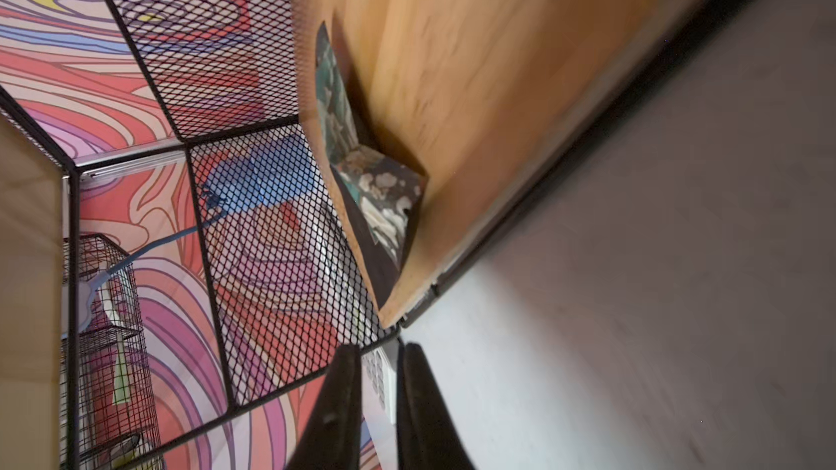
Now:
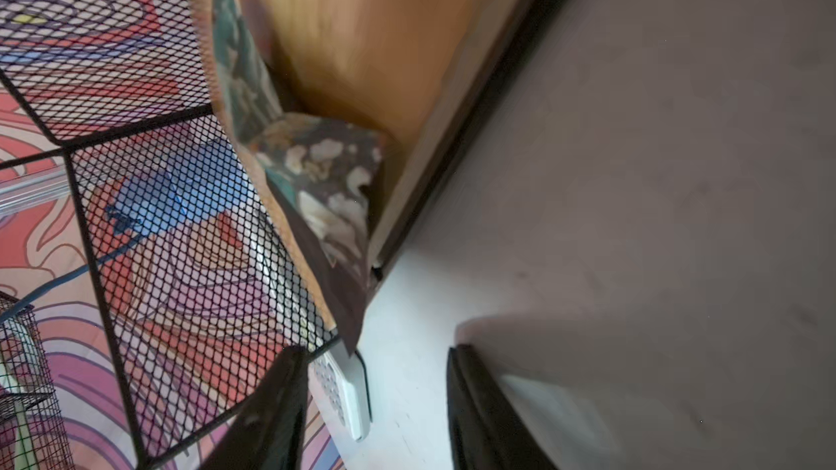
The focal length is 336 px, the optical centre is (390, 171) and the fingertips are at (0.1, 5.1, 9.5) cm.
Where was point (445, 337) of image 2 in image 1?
[488, 346]
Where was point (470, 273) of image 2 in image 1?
[520, 298]
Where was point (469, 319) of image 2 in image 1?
[511, 335]
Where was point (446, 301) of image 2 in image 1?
[493, 316]
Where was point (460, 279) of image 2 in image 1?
[509, 301]
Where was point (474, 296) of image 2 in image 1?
[520, 318]
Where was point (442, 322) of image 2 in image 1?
[487, 332]
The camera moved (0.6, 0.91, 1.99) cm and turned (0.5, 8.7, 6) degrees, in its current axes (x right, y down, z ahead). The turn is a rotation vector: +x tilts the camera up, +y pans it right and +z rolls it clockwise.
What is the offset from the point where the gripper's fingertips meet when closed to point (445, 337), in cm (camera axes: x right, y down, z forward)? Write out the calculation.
Same point in image 1: (488, 346)
Lens distortion: small
Corrected for the turn = (488, 346) rotated by (-0.5, -8.7, -6) degrees = (452, 335)
Shift in x = 452 − 445 = 7 px, too small to triangulate
Depth by eye ≈ 10.4 cm
Right of the camera ≈ 1.7 cm
Down from the camera ≈ 4.8 cm
Offset = (right, down, depth) − fingertips = (1.7, 4.8, 10.4) − (0.1, 5.1, 9.5) = (1.6, -0.3, 0.9) cm
Between the fingers? maybe
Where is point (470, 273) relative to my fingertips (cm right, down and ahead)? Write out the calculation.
Same point in image 1: (520, 298)
Lens distortion: small, but non-square pixels can throw off triangulation
Depth by eye ≈ 8.2 cm
Right of the camera ≈ 2.0 cm
Down from the camera ≈ 2.3 cm
Offset = (right, down, depth) − fingertips = (2.0, 2.3, 8.2) − (0.1, 5.1, 9.5) = (1.9, -2.8, -1.3) cm
Between the fingers? no
